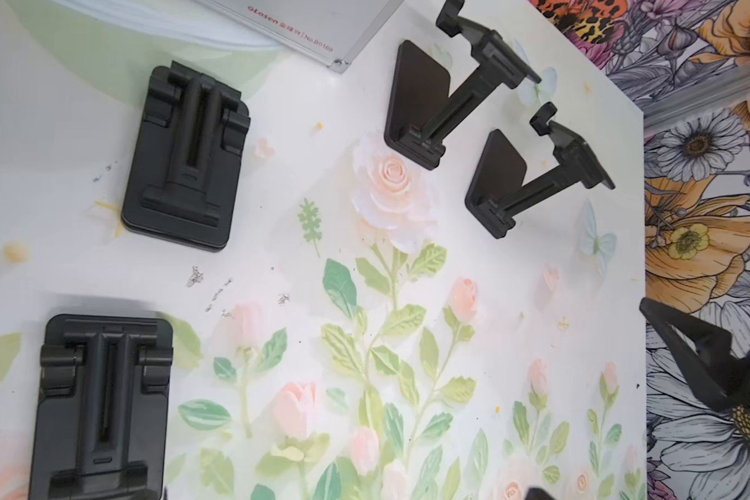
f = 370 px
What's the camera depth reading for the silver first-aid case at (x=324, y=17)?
Roughly 29.4 cm

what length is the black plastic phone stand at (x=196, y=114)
Roughly 11.3 cm

